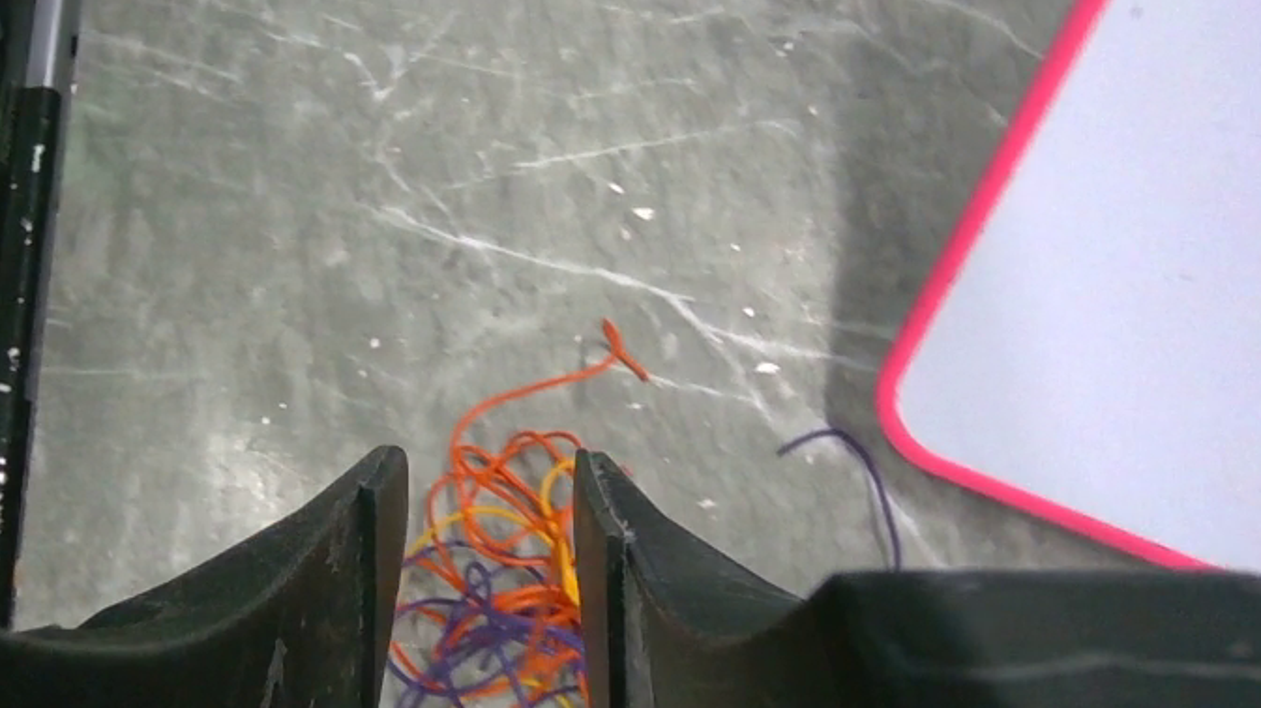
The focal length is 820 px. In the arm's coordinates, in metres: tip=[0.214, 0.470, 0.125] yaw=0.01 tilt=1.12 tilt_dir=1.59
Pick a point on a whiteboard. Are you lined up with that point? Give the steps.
Whiteboard: at (1087, 390)
Going straight down, the gripper lands at: (517, 515)
Gap right in the picture ≈ 0.157 m
Gap up in the picture ≈ 0.029 m
Picture right, in the arm's axes = (cos(yaw), sin(yaw)) = (cos(0.01), sin(0.01)) = (1.000, 0.010)
Picture up, in the arm's axes = (-sin(yaw), cos(yaw)) = (-0.010, 1.000)
Move = gap right × picture right + gap up × picture up = 0.157 × (1.000, 0.010) + 0.029 × (-0.010, 1.000) = (0.157, 0.031) m
Goal = tip + move = (0.214, 0.470) + (0.157, 0.031) = (0.371, 0.501) m
Distance to move = √(0.157² + 0.031²) = 0.160 m
Lined up (within 0.02 m)? 0.160 ≥ 0.02, so no
